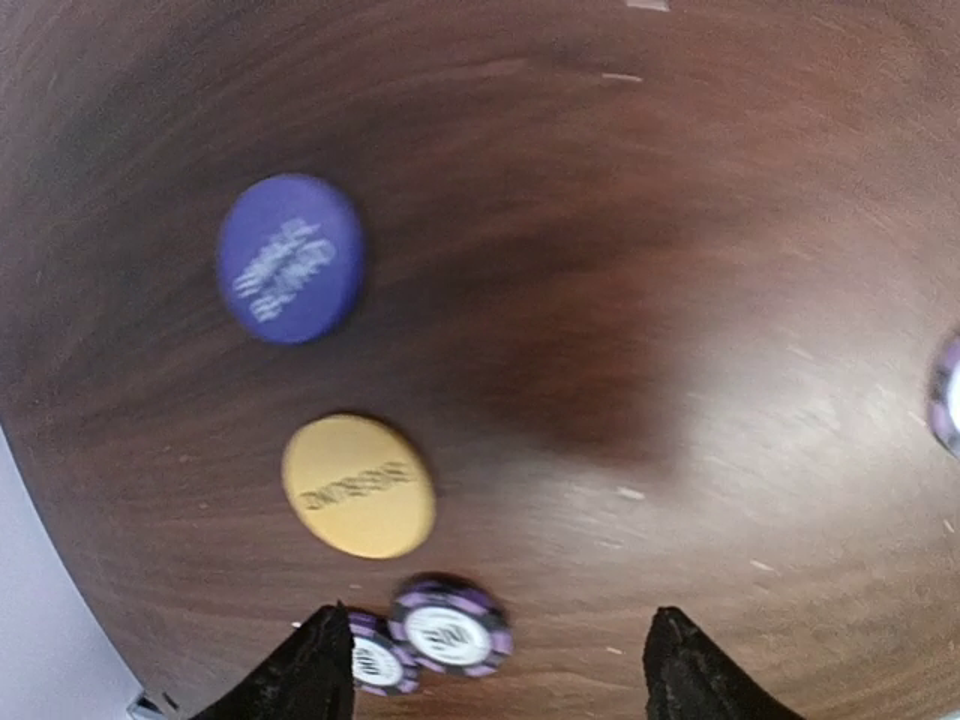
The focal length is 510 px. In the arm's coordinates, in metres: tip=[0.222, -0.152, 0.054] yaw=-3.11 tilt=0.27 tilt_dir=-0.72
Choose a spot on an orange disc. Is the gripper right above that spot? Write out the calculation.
Orange disc: at (359, 486)
Going straight down, the gripper lands at: (532, 520)
Gap right in the image ~ -0.051 m
Gap up in the image ~ 0.007 m
Image right, in the arm's axes = (cos(yaw), sin(yaw)) = (cos(-3.11), sin(-3.11)) = (-1.000, -0.032)
Image up, in the arm's axes = (-sin(yaw), cos(yaw)) = (0.032, -1.000)
Move = gap right * image right + gap up * image up = -0.051 * (-1.000, -0.032) + 0.007 * (0.032, -1.000) = (0.051, -0.005) m
Target = tip + move = (0.222, -0.152) + (0.051, -0.005) = (0.273, -0.157) m
Distance to move = sqrt(0.051**2 + (-0.005)**2) = 0.051 m
Lined up (within 0.02 m)? 0.051 >= 0.02, so no
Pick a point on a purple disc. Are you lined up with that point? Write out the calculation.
Purple disc: at (290, 258)
Going straight down, the gripper lands at: (532, 520)
Gap right in the image ~ -0.067 m
Gap up in the image ~ 0.074 m
Image right, in the arm's axes = (cos(yaw), sin(yaw)) = (cos(-3.11), sin(-3.11)) = (-1.000, -0.032)
Image up, in the arm's axes = (-sin(yaw), cos(yaw)) = (0.032, -1.000)
Move = gap right * image right + gap up * image up = -0.067 * (-1.000, -0.032) + 0.074 * (0.032, -1.000) = (0.069, -0.072) m
Target = tip + move = (0.222, -0.152) + (0.069, -0.072) = (0.291, -0.224) m
Distance to move = sqrt(0.069**2 + (-0.072)**2) = 0.100 m
Lined up (within 0.02 m)? 0.100 >= 0.02, so no
